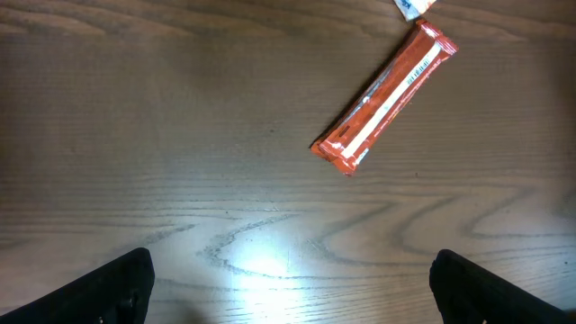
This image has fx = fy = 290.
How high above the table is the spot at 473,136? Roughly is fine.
0 millimeters
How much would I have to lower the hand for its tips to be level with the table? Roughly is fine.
205 millimeters
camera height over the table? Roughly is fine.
294 millimeters
